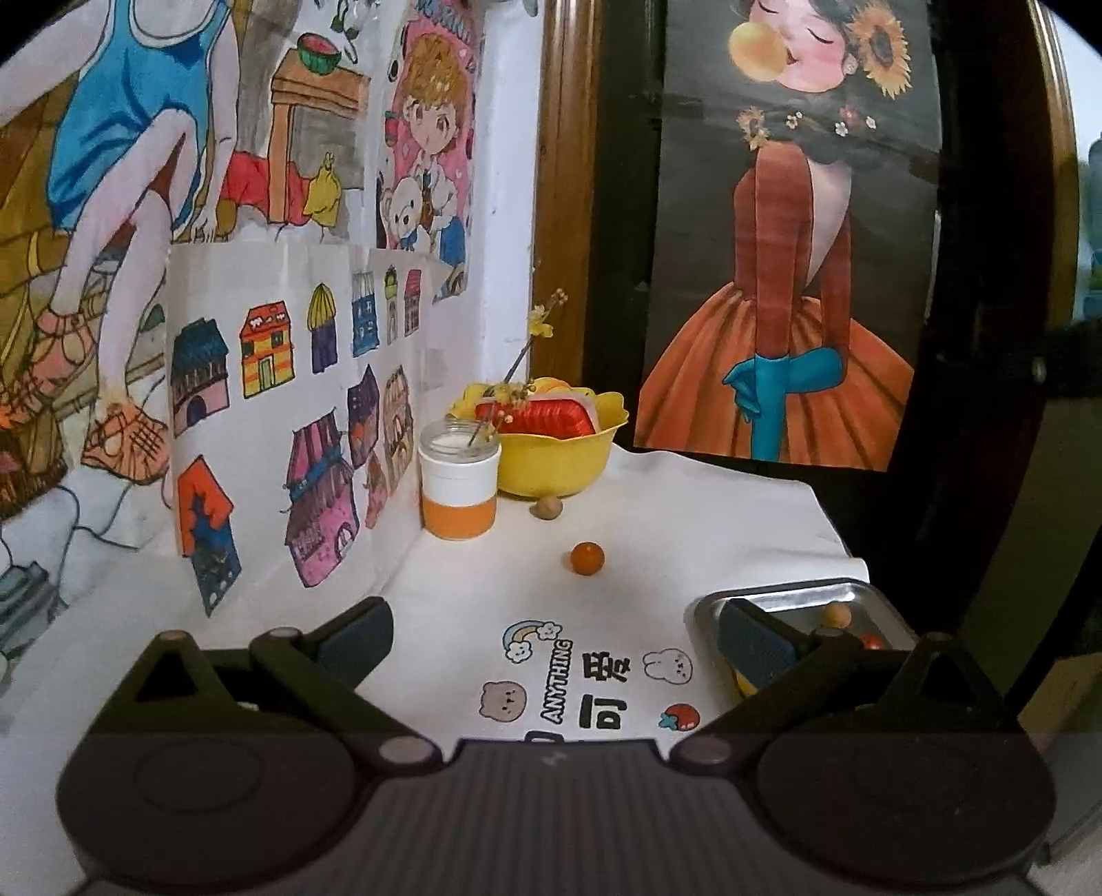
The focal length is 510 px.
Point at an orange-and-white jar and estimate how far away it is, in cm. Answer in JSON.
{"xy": [456, 468], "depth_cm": 47.9}
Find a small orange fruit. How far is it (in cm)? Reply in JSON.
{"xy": [587, 558], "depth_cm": 47.9}
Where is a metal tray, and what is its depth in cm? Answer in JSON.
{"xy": [797, 602], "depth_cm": 43.8}
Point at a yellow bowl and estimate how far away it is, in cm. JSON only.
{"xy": [537, 464], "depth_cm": 55.9}
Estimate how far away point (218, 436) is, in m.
0.22
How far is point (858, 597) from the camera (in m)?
0.43
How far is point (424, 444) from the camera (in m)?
0.49
